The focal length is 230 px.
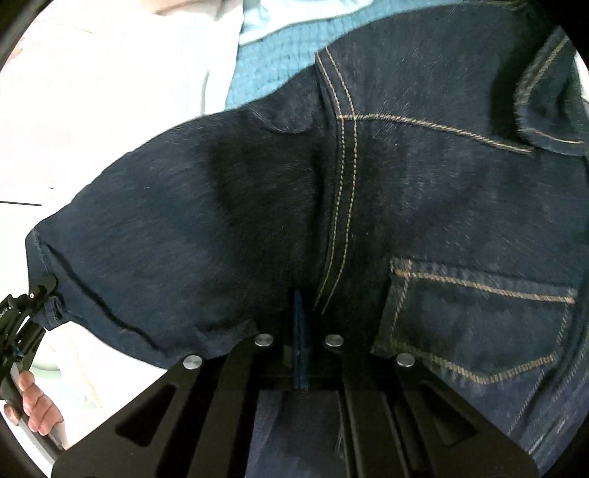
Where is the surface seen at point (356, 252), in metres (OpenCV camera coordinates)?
(0.029, 0.006, 0.103)

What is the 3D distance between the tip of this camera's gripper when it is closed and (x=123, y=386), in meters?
0.20

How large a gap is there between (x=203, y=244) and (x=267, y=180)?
0.05 metres

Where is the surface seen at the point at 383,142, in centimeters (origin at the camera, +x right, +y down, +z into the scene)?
(4.2, -4.6, 9.5)

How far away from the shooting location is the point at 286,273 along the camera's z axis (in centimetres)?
11.2

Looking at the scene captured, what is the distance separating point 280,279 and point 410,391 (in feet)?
0.26

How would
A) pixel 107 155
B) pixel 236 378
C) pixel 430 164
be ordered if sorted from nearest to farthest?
pixel 236 378, pixel 430 164, pixel 107 155

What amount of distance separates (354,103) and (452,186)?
0.207 feet

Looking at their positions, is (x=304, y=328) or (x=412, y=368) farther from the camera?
(x=304, y=328)

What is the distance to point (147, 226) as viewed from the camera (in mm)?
113

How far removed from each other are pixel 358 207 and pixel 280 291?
5.6 cm

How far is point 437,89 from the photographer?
3.22 inches

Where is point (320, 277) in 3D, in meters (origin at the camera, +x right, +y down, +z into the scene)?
(0.013, 0.019, 0.110)

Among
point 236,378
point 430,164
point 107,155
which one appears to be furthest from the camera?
point 107,155

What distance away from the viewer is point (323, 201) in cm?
11.0

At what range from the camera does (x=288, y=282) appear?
11.2 centimetres

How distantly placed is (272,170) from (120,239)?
0.10 meters

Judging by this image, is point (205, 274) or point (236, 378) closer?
point (236, 378)

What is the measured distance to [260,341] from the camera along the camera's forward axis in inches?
3.07

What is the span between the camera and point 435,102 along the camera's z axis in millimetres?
83

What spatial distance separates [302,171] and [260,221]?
0.03 m

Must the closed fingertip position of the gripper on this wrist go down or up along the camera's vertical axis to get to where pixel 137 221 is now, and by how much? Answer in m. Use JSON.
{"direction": "up", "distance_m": 0.047}

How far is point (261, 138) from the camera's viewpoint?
0.11m

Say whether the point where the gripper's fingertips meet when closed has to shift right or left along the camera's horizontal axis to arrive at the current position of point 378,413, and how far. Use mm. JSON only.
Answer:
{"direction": "right", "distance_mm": 21}

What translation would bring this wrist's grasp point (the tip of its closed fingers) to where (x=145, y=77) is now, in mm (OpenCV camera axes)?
(-148, -196, 18)

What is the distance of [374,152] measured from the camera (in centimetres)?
9.7
